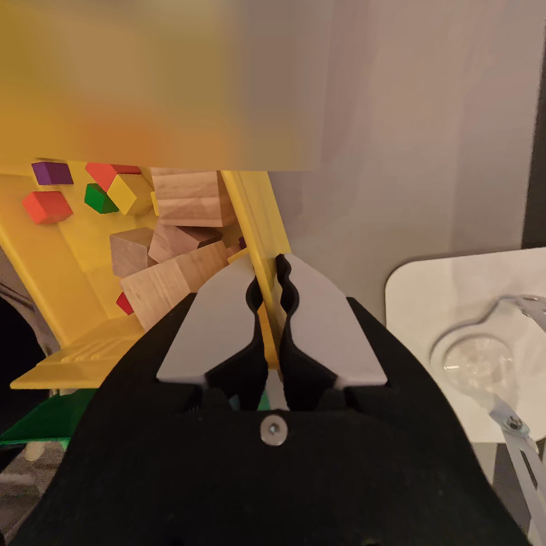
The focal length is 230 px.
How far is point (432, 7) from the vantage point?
17.9 centimetres

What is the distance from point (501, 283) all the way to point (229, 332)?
27.6 centimetres

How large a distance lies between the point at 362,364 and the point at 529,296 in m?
0.247

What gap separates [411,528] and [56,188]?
346 mm

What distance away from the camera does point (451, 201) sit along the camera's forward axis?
0.212 metres

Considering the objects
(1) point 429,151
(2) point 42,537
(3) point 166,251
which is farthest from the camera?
(1) point 429,151

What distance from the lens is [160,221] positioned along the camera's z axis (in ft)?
0.534

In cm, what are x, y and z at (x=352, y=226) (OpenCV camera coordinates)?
(8.0, -4.6, 23.0)

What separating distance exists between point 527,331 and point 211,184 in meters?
0.322

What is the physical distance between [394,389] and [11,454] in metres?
0.880

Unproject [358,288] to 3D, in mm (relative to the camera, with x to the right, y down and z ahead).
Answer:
(92, 17, 246)

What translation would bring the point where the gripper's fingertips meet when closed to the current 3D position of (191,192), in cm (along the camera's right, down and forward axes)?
(-5.4, -4.2, 0.5)

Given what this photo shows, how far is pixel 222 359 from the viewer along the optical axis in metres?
0.068

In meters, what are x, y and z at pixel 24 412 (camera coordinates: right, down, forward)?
(-0.397, 0.223, 0.366)

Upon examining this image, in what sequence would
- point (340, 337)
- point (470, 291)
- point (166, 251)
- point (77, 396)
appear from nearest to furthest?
1. point (340, 337)
2. point (166, 251)
3. point (470, 291)
4. point (77, 396)

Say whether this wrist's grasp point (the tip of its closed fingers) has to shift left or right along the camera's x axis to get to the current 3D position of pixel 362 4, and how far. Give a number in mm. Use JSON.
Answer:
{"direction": "right", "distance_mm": 71}

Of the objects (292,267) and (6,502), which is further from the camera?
(6,502)

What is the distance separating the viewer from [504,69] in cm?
18.2

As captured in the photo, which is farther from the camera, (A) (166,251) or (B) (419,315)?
(B) (419,315)

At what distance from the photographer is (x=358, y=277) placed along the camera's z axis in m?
0.243

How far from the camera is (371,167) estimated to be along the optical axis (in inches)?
8.43

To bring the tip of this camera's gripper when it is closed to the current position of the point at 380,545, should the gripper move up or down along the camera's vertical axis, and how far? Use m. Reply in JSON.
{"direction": "down", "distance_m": 0.053}

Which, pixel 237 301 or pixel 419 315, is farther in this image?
pixel 419 315

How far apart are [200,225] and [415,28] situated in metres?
0.233

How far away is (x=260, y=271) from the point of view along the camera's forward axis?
10.6 cm

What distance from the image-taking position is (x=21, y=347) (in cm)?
35.5

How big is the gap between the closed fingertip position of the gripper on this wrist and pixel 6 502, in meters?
3.095
